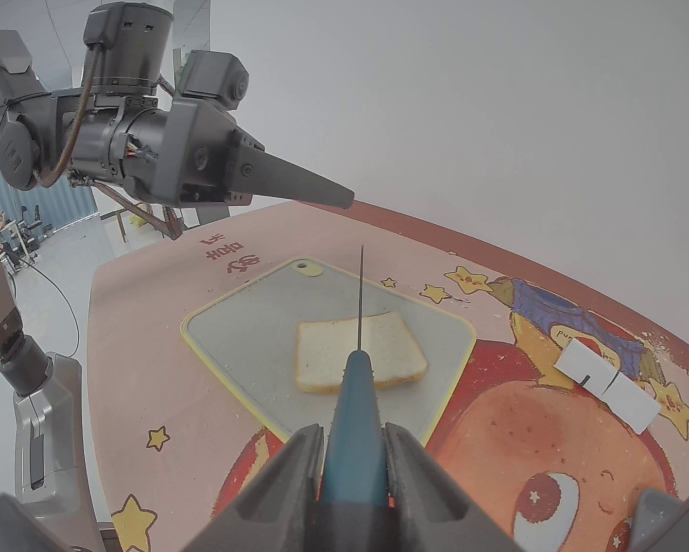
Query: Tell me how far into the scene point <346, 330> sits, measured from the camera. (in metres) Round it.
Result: 0.22 metres.
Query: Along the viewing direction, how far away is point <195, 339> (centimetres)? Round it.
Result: 22 centimetres.
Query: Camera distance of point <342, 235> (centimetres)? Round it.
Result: 43 centimetres.
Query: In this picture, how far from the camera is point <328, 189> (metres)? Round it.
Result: 0.15 metres.
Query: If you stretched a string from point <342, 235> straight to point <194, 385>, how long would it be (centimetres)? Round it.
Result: 32 centimetres.
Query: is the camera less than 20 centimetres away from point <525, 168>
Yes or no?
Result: No.
